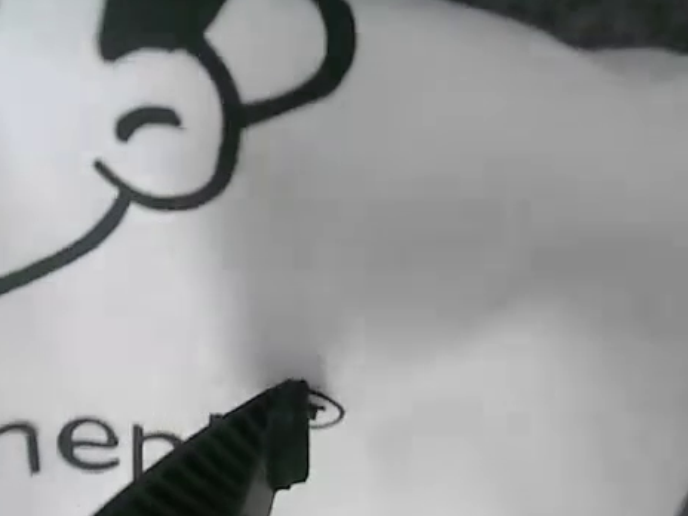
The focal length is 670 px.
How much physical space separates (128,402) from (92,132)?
5.7 centimetres

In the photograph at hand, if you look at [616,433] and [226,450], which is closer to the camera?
[226,450]

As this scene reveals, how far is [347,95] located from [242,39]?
21 millimetres

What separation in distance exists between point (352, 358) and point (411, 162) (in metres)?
0.047

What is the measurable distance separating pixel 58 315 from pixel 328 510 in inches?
3.27

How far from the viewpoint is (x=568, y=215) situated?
0.441 feet

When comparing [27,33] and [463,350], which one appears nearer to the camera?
[27,33]

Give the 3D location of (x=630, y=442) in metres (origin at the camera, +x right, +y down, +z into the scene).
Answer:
(0.069, 0.044, 0.158)

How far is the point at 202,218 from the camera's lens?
130 millimetres

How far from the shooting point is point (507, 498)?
0.547 ft

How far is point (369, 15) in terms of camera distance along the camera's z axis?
0.394 ft

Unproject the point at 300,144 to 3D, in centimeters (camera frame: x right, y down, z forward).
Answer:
(-0.8, -2.2, 12.9)

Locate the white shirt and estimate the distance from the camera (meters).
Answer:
(490, 235), 0.137 meters

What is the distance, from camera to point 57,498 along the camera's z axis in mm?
165

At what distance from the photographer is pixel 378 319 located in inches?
5.74

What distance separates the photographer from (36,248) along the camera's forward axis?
0.434 ft

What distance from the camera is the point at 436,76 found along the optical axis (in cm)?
12.4

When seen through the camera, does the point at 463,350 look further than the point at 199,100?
Yes
